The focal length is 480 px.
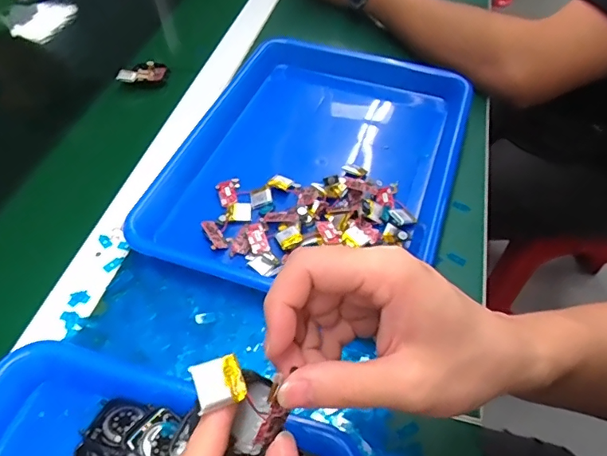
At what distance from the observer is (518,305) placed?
49.37 inches

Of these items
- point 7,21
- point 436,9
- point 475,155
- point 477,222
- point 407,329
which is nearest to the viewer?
point 407,329

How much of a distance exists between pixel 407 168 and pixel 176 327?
270 millimetres

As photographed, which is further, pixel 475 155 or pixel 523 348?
pixel 475 155

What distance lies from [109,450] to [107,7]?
82.22 inches

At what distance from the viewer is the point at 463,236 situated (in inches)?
16.95

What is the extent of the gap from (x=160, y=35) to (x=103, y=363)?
123.8 centimetres

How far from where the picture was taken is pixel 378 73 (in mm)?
546

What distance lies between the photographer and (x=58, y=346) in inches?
12.92

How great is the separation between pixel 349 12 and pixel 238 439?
0.583 m

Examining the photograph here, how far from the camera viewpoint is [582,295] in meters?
1.190

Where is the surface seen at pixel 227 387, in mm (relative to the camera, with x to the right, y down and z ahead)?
(-32, 68, 202)

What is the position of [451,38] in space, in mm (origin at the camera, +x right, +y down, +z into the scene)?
(171, -219, 554)

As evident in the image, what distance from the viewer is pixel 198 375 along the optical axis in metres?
0.200

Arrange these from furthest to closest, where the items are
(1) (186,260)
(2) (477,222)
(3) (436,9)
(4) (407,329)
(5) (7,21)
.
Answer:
(5) (7,21) > (3) (436,9) > (2) (477,222) > (1) (186,260) > (4) (407,329)

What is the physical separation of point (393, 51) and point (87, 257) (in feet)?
1.511

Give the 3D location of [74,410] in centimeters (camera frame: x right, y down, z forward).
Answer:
(-15.5, 12.3, 32.4)

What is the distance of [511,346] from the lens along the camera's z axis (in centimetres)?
22.5

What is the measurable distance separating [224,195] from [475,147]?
0.265 meters

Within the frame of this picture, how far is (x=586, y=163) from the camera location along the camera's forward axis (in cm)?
70.0

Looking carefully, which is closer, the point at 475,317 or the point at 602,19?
the point at 475,317

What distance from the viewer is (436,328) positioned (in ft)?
0.684

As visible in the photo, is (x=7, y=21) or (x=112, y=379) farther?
(x=7, y=21)
